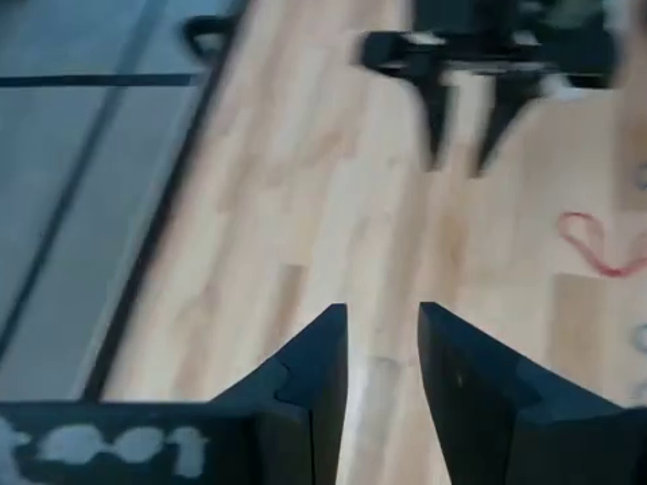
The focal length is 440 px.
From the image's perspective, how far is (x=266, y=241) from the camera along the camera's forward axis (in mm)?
550

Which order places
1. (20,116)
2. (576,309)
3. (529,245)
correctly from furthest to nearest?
(20,116)
(529,245)
(576,309)

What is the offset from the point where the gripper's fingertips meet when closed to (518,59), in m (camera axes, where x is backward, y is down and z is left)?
(-0.184, -0.146, -0.118)

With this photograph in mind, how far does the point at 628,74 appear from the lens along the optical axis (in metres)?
0.47

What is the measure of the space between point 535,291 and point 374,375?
18.3 cm

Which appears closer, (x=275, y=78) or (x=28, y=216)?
(x=275, y=78)

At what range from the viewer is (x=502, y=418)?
0.06 m

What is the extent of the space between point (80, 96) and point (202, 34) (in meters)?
1.89

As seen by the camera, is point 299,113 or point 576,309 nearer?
point 576,309

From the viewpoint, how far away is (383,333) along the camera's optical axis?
0.46m

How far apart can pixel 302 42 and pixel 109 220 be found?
1464 millimetres

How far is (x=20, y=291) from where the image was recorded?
185.8cm

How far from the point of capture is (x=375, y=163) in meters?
0.54

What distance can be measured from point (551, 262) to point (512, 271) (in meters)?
0.04

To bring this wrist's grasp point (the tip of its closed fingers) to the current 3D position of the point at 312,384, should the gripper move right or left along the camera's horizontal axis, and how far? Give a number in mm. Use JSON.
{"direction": "left", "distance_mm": 18}

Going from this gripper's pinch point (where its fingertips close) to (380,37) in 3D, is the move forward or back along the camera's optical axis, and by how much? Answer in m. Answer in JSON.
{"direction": "forward", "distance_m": 0.228}

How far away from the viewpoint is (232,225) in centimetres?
57.6

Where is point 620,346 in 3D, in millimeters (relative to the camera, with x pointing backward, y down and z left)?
(-380, 95, -271)

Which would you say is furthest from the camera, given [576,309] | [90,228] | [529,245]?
[90,228]

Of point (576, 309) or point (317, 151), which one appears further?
point (317, 151)

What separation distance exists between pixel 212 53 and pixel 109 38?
2.05 m

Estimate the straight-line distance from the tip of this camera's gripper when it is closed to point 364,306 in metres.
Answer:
0.37

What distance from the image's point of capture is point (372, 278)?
486 mm

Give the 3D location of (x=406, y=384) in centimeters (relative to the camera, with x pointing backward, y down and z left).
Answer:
(-43.2, 14.3, -8.4)

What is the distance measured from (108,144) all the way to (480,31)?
2.07m

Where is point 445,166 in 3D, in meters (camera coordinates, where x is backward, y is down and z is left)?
(-0.506, -0.089, -0.144)

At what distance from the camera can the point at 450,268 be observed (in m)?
0.46
